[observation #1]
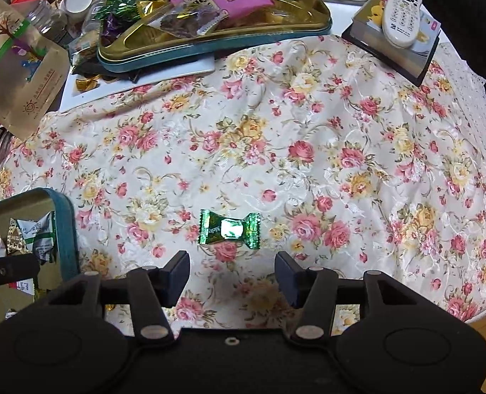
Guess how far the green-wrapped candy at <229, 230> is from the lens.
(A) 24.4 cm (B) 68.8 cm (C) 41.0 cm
A

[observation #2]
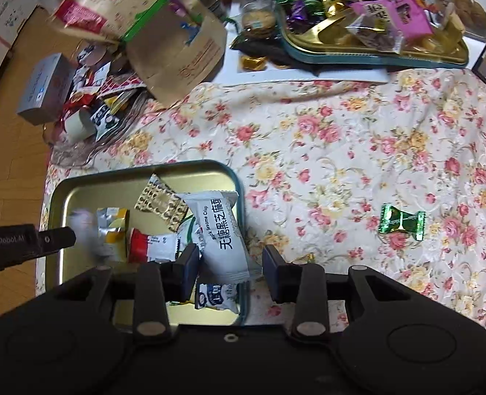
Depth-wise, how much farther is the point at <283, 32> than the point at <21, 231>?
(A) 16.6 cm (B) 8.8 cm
A

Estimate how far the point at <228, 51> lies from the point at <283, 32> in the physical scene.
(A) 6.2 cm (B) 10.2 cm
B

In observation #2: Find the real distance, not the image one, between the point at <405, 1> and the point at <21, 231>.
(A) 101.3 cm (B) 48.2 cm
B

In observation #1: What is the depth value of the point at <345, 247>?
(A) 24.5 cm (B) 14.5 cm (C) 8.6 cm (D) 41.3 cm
A

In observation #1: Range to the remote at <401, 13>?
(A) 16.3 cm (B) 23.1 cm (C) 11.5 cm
B

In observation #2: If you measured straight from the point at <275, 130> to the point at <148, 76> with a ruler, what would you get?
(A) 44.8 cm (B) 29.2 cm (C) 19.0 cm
C

